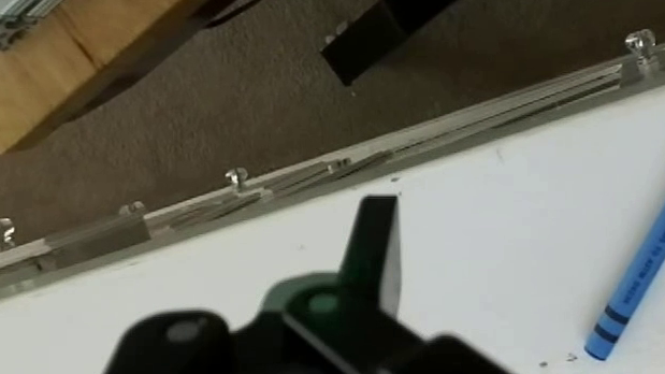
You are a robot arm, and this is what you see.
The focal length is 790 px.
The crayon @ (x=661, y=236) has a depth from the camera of 22.3 cm.
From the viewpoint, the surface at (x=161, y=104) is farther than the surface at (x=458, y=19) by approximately 20.1 cm.
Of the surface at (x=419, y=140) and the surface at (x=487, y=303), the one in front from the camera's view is the surface at (x=487, y=303).
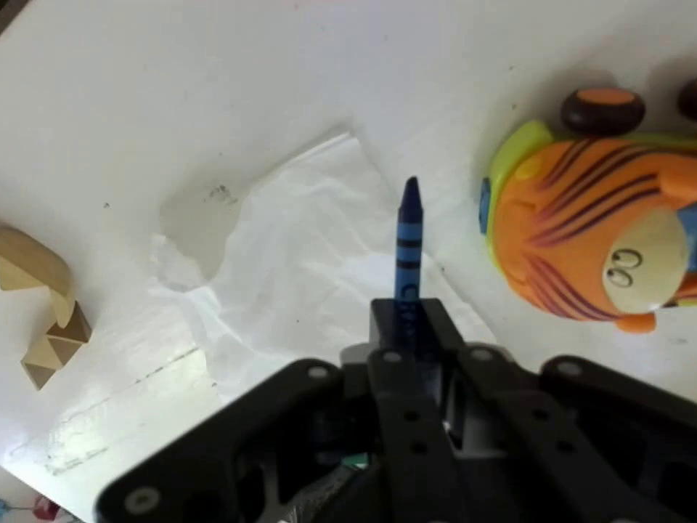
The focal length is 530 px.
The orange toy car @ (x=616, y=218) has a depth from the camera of 19.1 cm.
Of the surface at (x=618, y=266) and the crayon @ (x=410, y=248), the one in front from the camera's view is the crayon @ (x=410, y=248).
